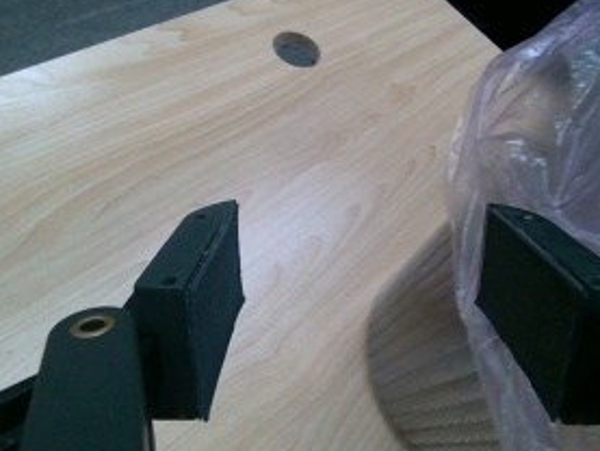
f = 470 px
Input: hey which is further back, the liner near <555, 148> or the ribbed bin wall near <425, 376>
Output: Between the liner near <555, 148> and the ribbed bin wall near <425, 376>, the greater distance from the camera belongs to the ribbed bin wall.
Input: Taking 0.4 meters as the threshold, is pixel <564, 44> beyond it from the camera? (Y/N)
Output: N
